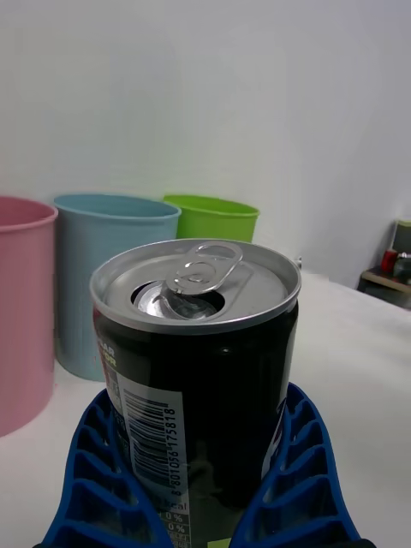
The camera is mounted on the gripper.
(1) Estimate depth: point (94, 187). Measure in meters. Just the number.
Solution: 0.505
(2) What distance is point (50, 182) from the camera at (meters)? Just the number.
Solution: 0.458
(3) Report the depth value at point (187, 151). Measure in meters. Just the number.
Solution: 0.599
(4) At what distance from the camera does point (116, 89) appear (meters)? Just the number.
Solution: 0.473
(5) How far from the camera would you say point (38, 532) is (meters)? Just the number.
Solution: 0.270
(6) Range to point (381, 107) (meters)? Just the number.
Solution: 1.068
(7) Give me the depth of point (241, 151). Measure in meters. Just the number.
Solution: 0.698
